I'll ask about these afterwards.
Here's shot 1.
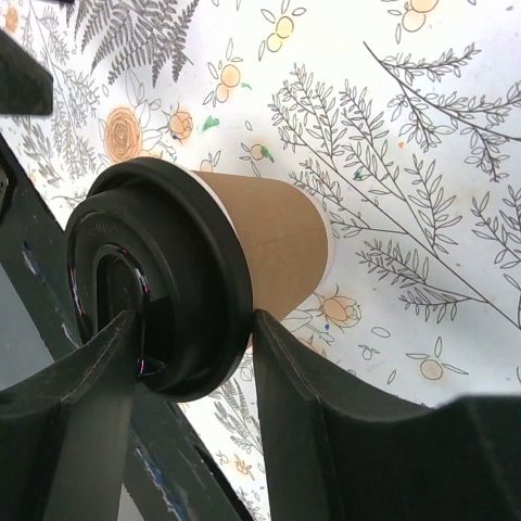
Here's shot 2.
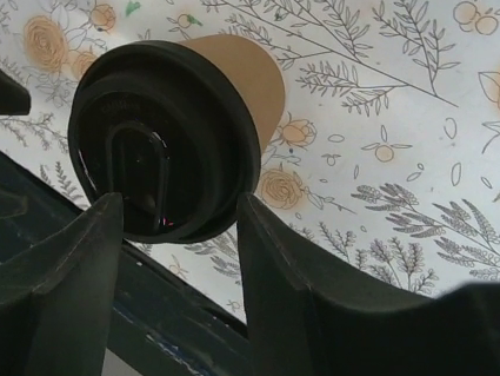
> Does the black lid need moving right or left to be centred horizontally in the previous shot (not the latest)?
right
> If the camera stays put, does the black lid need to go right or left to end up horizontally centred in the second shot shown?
right
